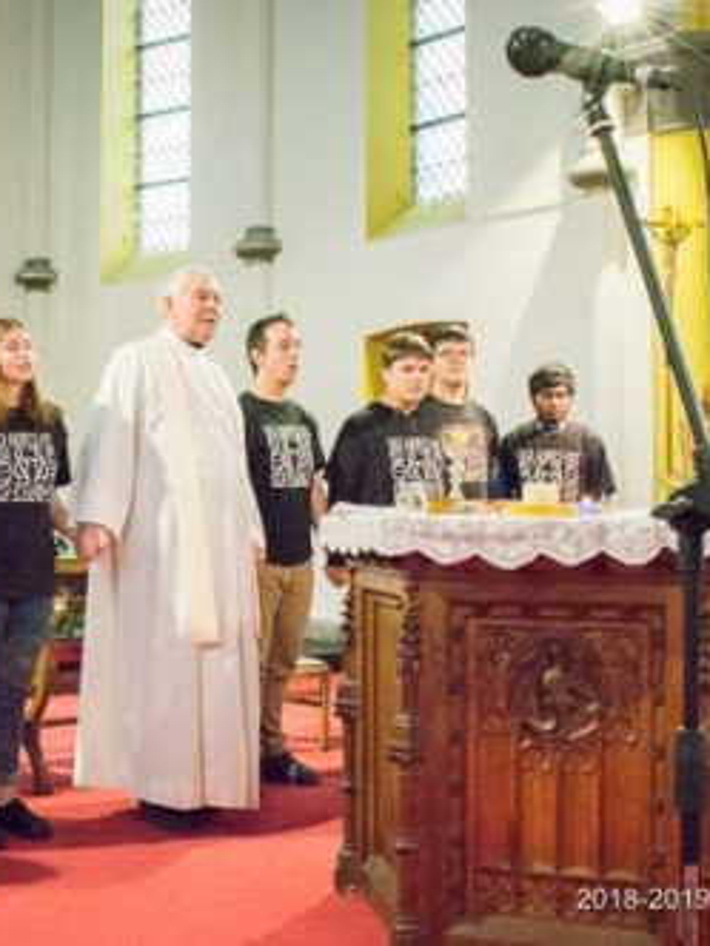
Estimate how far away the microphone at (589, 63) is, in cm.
236.1
